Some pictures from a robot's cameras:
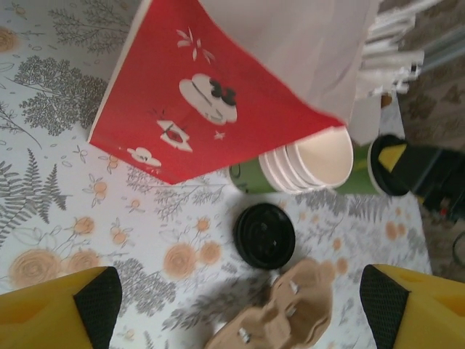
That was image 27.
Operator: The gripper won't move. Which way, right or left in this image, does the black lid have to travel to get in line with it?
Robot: left
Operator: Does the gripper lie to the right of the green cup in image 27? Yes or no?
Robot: no
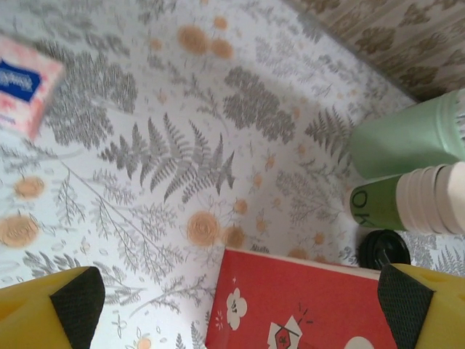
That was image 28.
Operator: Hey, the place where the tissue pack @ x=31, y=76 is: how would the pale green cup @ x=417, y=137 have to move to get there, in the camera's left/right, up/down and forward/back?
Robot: left by 42.8 cm, then up by 3.6 cm, then back by 13.9 cm
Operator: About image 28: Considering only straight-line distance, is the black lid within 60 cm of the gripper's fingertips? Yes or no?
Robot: yes
